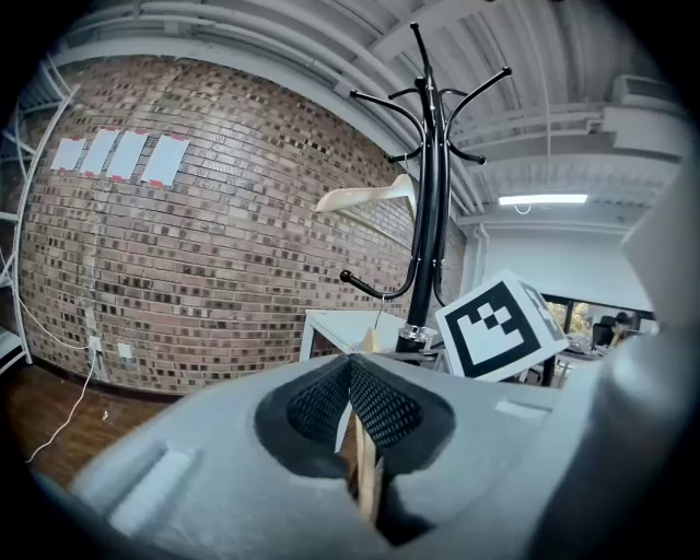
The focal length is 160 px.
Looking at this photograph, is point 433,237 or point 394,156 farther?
point 394,156

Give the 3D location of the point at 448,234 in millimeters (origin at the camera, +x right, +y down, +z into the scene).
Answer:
(1814, -747, 2659)

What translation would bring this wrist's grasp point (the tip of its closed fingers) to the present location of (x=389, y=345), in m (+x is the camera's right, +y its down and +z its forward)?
(0.198, 0.293, 0.660)

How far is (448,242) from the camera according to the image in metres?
2.676

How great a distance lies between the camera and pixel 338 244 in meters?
1.218

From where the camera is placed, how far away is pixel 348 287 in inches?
51.77

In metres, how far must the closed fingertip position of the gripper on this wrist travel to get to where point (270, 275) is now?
0.969

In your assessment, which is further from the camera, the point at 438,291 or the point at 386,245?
the point at 386,245

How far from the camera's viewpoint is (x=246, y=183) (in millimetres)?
790

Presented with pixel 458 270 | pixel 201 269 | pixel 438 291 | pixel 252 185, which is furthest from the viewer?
pixel 458 270

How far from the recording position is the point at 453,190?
2105 mm

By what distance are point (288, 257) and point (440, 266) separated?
0.935 m

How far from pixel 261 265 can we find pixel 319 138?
101.7cm

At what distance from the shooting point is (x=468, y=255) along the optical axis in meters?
3.266

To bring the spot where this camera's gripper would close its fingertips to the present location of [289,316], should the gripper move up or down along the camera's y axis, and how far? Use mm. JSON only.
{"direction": "down", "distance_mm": 220}

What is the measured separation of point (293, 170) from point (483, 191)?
327.3cm

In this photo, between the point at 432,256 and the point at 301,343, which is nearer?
the point at 432,256

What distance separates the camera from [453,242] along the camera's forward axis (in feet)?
9.236

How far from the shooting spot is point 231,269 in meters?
0.809

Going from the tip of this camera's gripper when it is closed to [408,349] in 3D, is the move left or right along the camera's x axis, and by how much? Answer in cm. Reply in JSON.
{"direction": "right", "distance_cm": 8.9}

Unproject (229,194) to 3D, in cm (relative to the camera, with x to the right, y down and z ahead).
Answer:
(-66.8, -45.7, 74.3)

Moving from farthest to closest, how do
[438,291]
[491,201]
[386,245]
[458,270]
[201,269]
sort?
[458,270]
[491,201]
[386,245]
[201,269]
[438,291]

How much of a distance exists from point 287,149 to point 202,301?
1.068 meters

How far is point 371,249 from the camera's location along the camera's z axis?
1.424 metres

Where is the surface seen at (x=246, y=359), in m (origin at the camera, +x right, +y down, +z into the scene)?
(-0.652, 0.536, 0.885)

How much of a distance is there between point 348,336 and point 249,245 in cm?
74.8

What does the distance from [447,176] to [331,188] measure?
1.052 m
